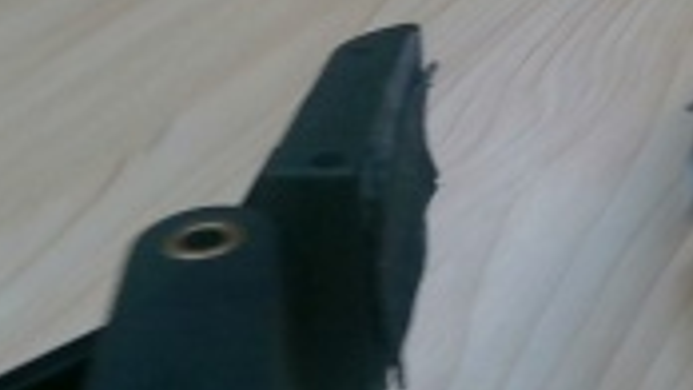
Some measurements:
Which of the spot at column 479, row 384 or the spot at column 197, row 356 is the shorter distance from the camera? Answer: Closer: the spot at column 197, row 356
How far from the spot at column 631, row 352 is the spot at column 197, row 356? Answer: They're about 16.6 centimeters apart.
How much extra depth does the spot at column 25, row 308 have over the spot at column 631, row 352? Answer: 3.9 centimeters behind.
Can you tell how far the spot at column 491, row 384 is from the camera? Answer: 21.0 centimeters, roughly.
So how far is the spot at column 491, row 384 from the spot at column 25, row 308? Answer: It comes to 12.2 centimeters.
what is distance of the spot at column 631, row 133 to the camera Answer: Somewhere near 24.8 centimeters.
